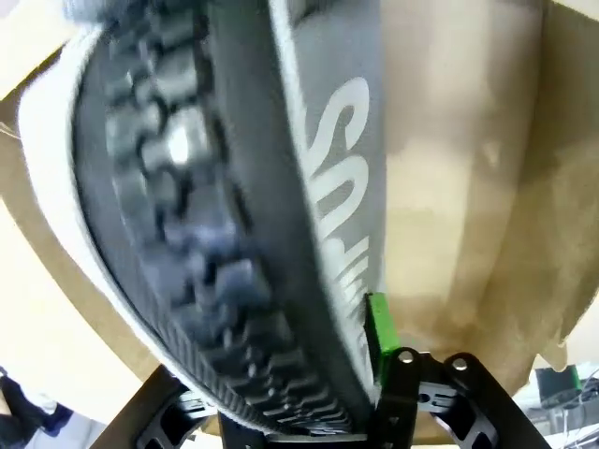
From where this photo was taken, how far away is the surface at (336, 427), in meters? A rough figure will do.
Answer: 0.09
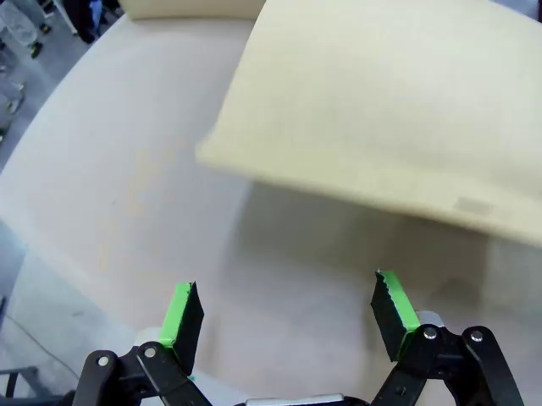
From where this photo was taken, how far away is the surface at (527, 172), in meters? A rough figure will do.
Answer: 0.10
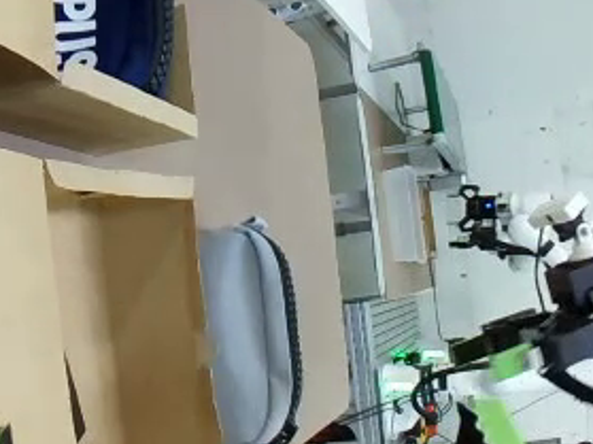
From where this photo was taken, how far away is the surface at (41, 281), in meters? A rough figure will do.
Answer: 0.35
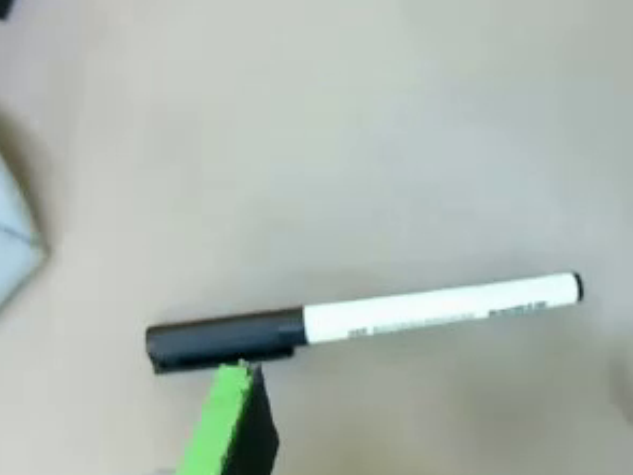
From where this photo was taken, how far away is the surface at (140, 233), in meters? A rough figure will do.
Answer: 0.25
